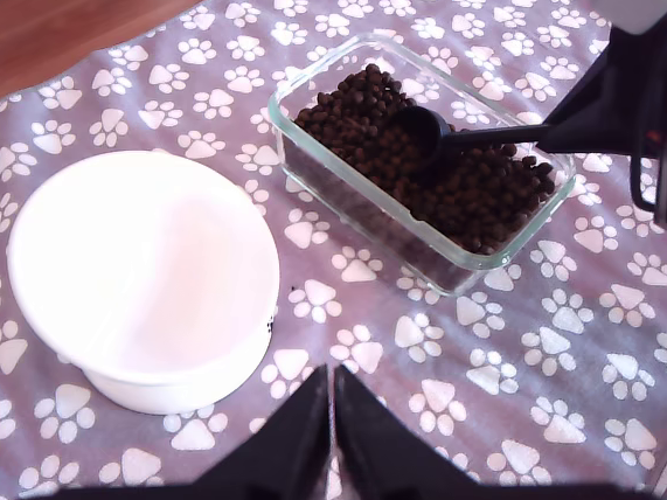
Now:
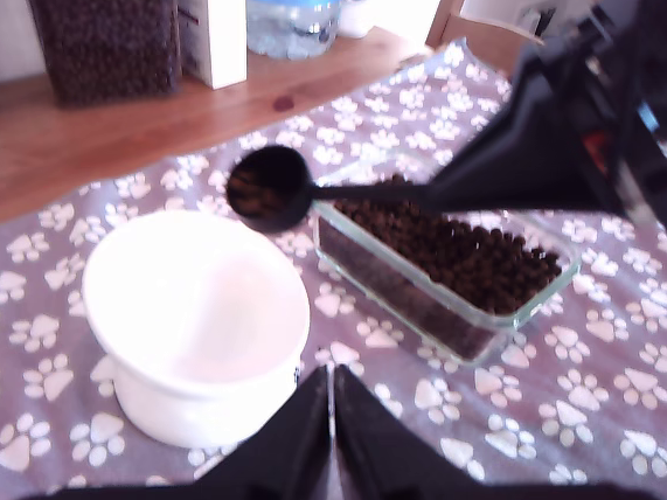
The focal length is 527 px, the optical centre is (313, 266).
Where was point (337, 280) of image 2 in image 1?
[307, 202]
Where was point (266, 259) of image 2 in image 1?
[226, 200]
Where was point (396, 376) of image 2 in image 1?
[375, 314]
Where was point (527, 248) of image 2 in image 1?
[517, 156]
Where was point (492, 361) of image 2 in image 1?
[475, 287]
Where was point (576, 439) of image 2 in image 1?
[558, 368]
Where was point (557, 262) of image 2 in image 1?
[550, 175]
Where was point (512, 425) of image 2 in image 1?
[494, 359]
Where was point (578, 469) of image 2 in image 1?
[559, 399]
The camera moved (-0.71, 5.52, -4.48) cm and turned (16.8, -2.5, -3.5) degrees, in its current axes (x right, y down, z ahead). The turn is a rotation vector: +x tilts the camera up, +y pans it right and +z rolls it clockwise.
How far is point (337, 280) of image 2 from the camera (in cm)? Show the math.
In image 1: (307, 202)
Lens distortion: small
Corrected for the turn = (307, 202) rotated by (-16.8, 2.5, 3.5) degrees = (329, 358)
Disparity in y = 358 − 280 = 78 px
Pixels from centre = 358 − 266 = 92 px
Depth = (focal length × move down − pixels from centre × move ahead) / disparity = (527 × 5.52 − 92 × (-4.48)) / 78 = (2909.04 − (-412.16)) / 78 = 3321.2 / 78 = 42.6 cm
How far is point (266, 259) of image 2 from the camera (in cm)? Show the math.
In image 1: (226, 200)
Lens distortion: small
Corrected for the turn = (226, 200) rotated by (-16.8, 2.5, 3.5) degrees = (249, 351)
Disparity in y = 351 − 259 = 92 px
Pixels from centre = 351 − 266 = 85 px
Depth = (focal length × move down − pixels from centre × move ahead) / disparity = (527 × 5.52 − 85 × (-4.48)) / 92 = (2909.04 − (-380.8)) / 92 = 3289.84 / 92 = 35.8 cm
